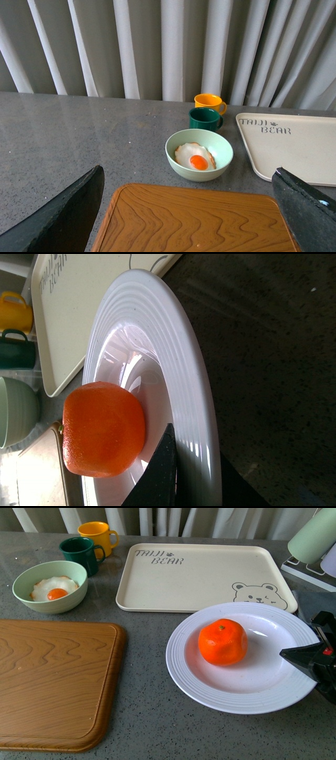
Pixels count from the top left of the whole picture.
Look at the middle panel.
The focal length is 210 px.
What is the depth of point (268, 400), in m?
0.120
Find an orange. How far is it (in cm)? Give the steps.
Position in the image: (103, 429)
Opposite edges: (102, 478), (105, 382)
Size in pixels = sqrt((105 - 102)^2 + (478 - 382)^2) = 96 px
Physical size ≈ 6.9 cm
Depth = focal length * physical size / size in pixels = 210 * 6.9 / 96 = 15.1 cm
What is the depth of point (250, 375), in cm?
12.6
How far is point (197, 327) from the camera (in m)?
0.154
